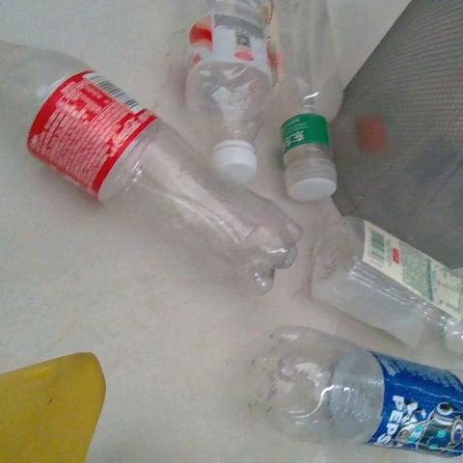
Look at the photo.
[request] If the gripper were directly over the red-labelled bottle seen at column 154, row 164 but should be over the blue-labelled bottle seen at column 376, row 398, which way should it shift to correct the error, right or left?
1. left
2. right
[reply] 2
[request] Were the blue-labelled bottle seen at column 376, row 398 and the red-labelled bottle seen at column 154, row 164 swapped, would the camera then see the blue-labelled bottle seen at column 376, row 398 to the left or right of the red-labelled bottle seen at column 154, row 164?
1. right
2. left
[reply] 2
